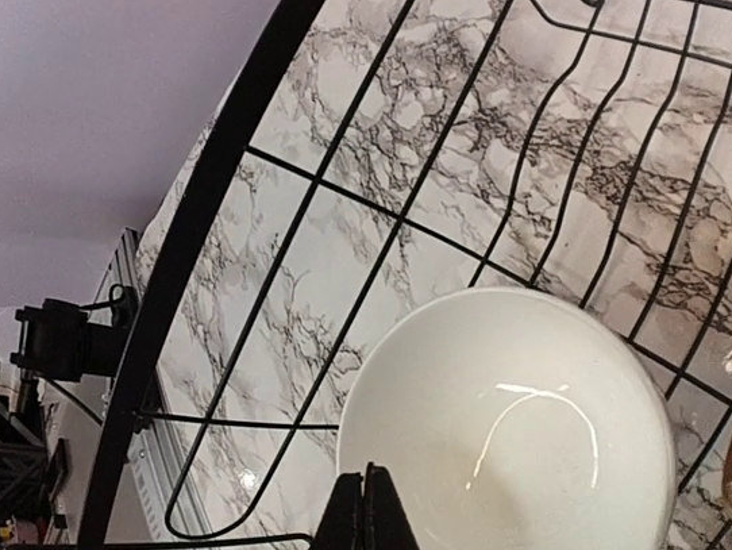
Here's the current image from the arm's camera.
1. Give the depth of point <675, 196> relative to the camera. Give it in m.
0.181
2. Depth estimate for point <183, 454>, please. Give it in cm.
40.9
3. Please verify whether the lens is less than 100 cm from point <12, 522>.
no
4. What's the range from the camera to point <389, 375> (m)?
0.175
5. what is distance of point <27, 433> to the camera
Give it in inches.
109.5
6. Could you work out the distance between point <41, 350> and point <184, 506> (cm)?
22.1
